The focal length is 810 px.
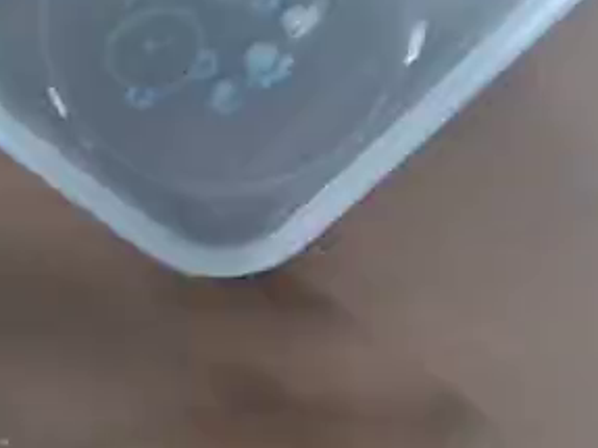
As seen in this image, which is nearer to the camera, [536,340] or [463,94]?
[463,94]

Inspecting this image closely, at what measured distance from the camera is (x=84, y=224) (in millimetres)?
221

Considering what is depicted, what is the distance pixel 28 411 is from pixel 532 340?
0.160 meters

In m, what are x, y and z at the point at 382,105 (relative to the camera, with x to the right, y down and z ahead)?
(0.020, -0.030, 0.212)

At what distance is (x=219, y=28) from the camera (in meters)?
0.198

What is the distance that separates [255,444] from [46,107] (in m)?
0.133

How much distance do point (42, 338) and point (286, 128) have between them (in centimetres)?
10.0

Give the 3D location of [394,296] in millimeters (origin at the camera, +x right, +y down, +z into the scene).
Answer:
(27, 22, 243)

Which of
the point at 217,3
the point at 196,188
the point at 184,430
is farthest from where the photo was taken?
the point at 184,430

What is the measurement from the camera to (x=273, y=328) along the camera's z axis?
24.5 centimetres

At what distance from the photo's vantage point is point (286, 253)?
0.752ft

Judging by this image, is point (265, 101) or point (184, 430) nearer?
point (265, 101)

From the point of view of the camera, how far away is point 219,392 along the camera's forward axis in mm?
256

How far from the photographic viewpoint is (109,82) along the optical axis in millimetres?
202

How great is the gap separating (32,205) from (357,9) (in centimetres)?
10.0

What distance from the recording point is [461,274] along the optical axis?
0.241 m

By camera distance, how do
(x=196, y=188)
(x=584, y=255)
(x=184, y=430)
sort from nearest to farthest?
(x=196, y=188) → (x=584, y=255) → (x=184, y=430)

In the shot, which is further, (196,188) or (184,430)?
(184,430)

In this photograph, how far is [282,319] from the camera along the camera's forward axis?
0.244 meters

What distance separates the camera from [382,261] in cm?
23.6

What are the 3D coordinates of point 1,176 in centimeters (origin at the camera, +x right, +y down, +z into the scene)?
(-8.1, -1.3, 21.2)

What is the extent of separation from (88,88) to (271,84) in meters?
0.047

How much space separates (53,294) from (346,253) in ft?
0.285
